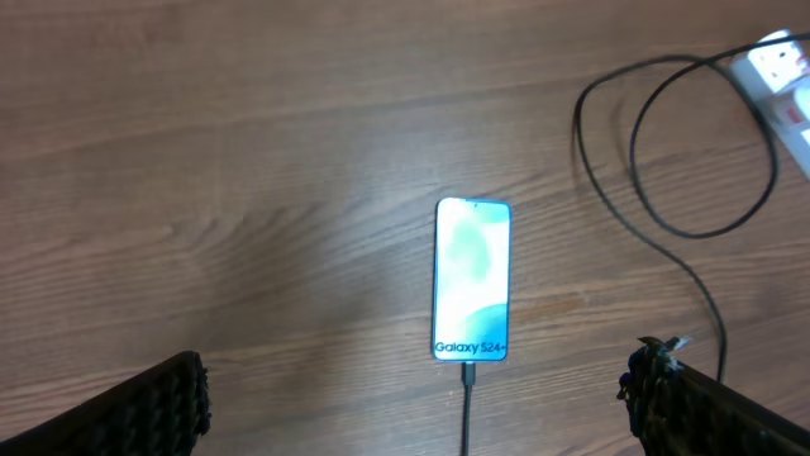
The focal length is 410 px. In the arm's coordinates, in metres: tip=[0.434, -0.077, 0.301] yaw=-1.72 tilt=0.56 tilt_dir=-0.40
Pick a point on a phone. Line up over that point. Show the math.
Phone: pixel (473, 221)
Spot straight below the gripper: (355, 288)
Error right in the picture ≈ 0.115 m
Error up in the picture ≈ 0.068 m
Picture right, in the arm's axes = (cos(yaw), sin(yaw)) = (cos(-1.72), sin(-1.72)) = (-0.149, -0.989)
Picture up, in the arm's axes = (-sin(yaw), cos(yaw)) = (0.989, -0.149)
Move = error right × picture right + error up × picture up = 0.115 × (-0.149, -0.989) + 0.068 × (0.989, -0.149) = (0.050, -0.124) m
New position = tip + move = (0.434, -0.077) + (0.050, -0.124) = (0.484, -0.201) m
Distance to move = √(0.050² + (-0.124)²) = 0.134 m
Lined up already (within 0.02 m)? 0.134 ≥ 0.02, so no
